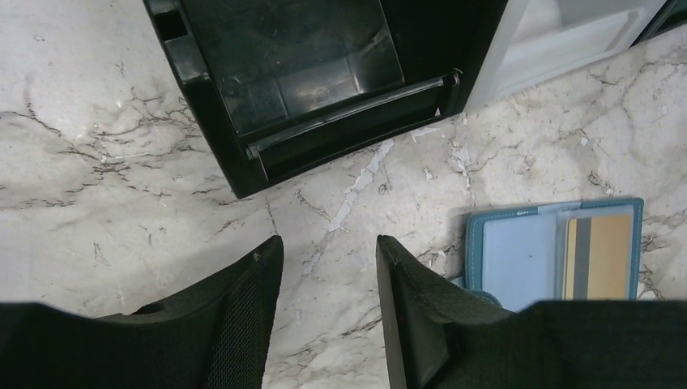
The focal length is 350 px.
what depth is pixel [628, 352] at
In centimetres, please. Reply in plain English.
From the lens, pixel [628, 352] is about 3.1 cm away.
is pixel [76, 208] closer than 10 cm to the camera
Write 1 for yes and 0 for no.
0
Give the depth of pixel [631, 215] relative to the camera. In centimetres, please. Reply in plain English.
Pixel [631, 215] has a depth from the camera of 25.1 cm.
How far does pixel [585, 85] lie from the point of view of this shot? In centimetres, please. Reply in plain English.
Seen from the camera, pixel [585, 85] lies at a depth of 24.0 cm.
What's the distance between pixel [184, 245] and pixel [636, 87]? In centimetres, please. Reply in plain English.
distance from pixel [184, 245] to pixel [636, 87] is roughly 32.2 cm
